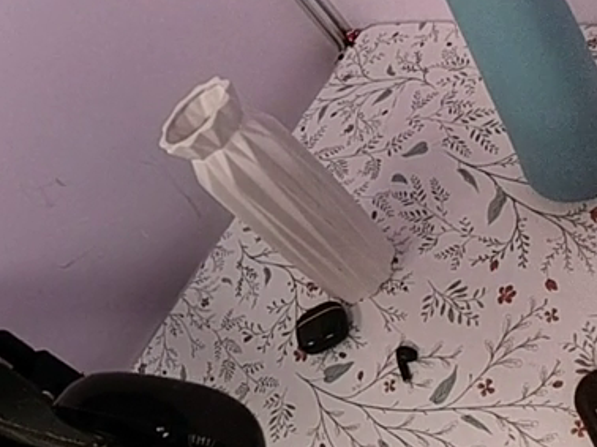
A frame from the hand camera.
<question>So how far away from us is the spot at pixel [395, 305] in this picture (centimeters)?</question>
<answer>about 48.5 centimeters</answer>
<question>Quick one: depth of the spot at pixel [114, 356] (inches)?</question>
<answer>about 28.2 inches</answer>
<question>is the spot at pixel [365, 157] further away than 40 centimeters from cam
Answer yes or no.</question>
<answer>yes</answer>
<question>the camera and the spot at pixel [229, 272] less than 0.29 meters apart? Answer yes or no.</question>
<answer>no</answer>
